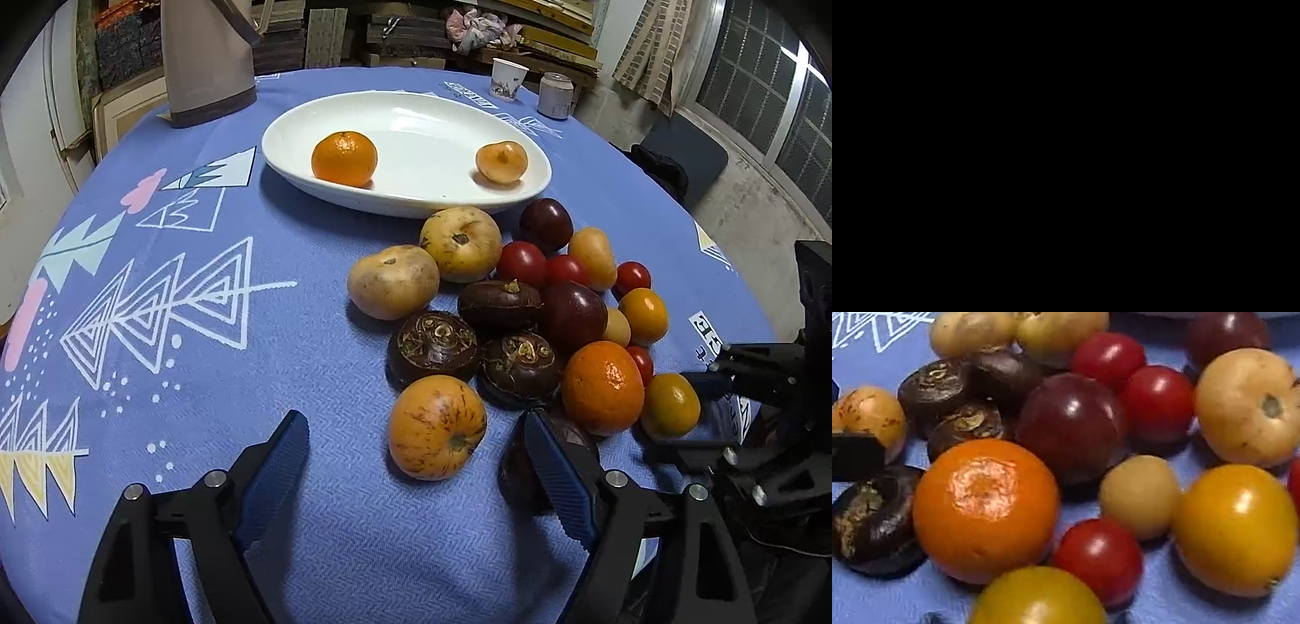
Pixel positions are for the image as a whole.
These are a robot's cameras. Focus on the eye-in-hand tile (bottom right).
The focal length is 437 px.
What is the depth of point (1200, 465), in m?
0.155
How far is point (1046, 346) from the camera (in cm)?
18.6
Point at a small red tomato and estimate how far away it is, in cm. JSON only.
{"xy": [1098, 559], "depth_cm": 12.0}
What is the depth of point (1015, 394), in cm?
16.3
